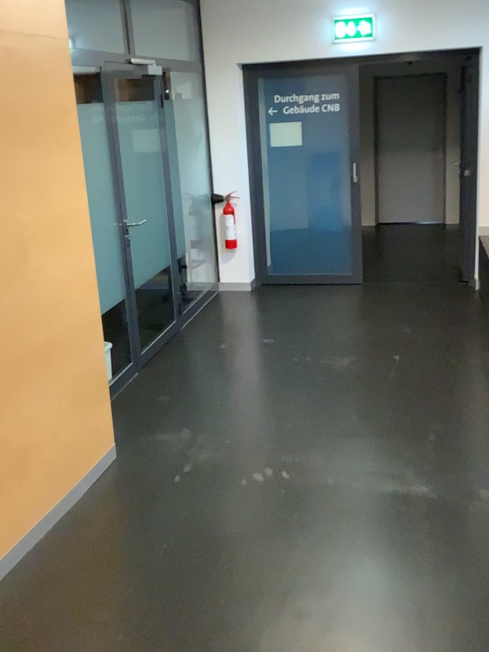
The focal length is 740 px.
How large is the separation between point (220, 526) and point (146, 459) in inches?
31.0

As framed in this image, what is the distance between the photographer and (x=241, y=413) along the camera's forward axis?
14.0 ft

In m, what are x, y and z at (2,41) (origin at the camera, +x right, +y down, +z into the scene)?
(-0.89, -1.05, 2.70)

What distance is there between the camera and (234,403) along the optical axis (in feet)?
14.5

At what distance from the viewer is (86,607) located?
2.64 meters

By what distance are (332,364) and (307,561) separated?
2.18 meters

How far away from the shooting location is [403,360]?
4871 millimetres

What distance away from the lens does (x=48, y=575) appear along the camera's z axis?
2.84 m

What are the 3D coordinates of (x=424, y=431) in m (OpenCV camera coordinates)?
(0.94, 0.55, 3.89)

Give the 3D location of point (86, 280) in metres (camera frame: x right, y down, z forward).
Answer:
(-0.74, -0.22, 3.51)

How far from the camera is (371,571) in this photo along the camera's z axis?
276 centimetres

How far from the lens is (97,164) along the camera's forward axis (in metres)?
4.49

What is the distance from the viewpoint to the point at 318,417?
13.6ft

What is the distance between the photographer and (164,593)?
2.70 metres
